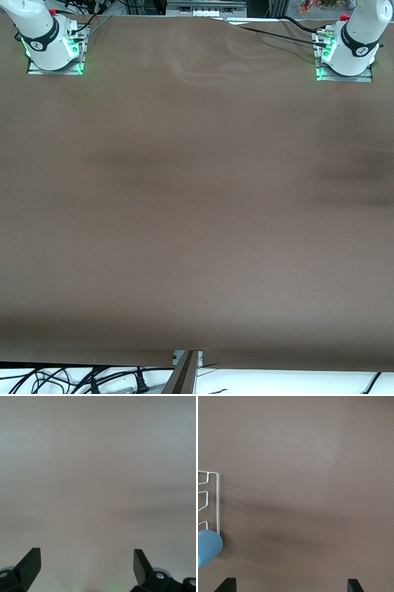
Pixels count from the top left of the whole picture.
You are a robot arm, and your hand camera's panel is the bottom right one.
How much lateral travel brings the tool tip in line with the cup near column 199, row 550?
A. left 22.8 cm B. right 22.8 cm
A
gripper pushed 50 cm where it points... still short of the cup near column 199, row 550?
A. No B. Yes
A
